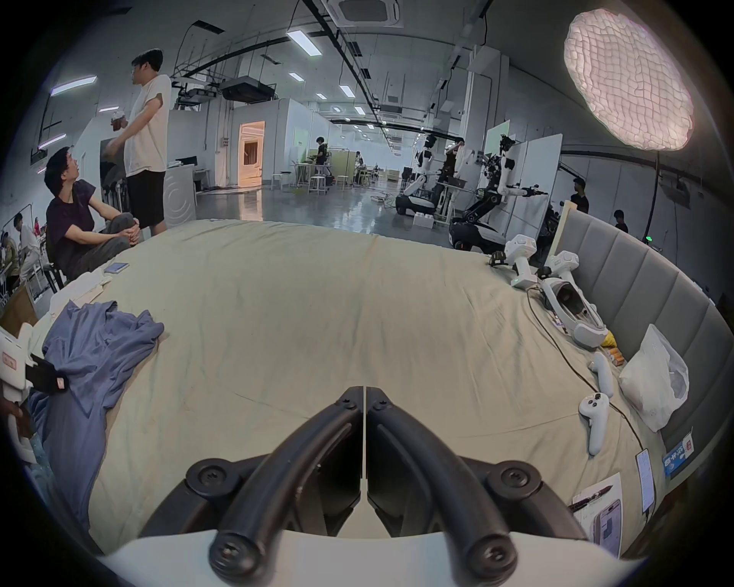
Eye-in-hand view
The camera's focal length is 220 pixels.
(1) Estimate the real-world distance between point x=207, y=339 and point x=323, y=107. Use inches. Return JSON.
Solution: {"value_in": 304.5}
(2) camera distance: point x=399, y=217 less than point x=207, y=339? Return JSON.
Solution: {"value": false}
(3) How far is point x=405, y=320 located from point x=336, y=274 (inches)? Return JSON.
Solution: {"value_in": 8.6}
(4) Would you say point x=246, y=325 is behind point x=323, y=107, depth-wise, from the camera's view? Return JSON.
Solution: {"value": false}
